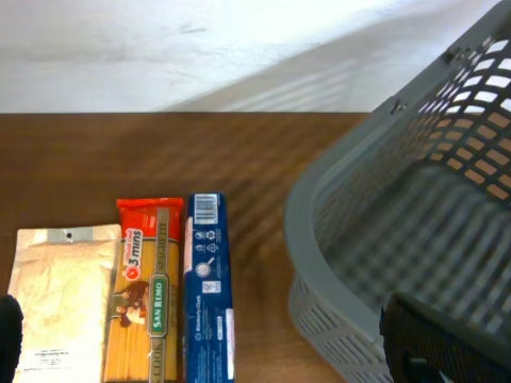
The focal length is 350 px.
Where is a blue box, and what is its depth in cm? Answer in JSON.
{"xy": [209, 313], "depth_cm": 40.0}
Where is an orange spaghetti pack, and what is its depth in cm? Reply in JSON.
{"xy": [143, 301], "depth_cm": 44.7}
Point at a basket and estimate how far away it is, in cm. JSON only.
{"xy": [419, 212], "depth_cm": 51.9}
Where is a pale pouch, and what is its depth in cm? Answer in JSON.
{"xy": [65, 259], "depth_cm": 48.8}
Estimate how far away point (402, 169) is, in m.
0.54
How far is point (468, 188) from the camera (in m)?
0.54
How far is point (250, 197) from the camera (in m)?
0.56
